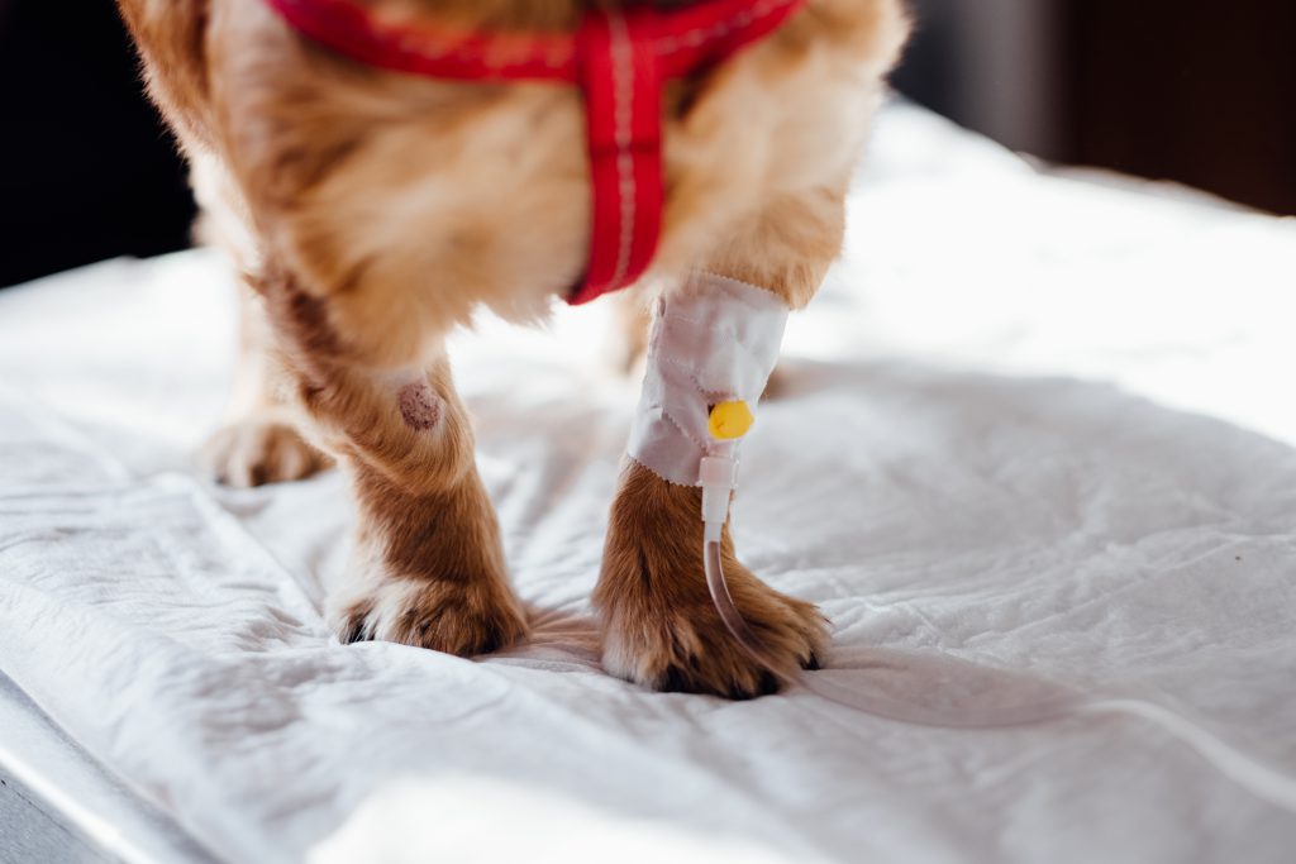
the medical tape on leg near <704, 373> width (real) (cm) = 2.7
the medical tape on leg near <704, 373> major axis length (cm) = 4.8
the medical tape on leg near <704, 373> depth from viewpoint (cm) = 44.4
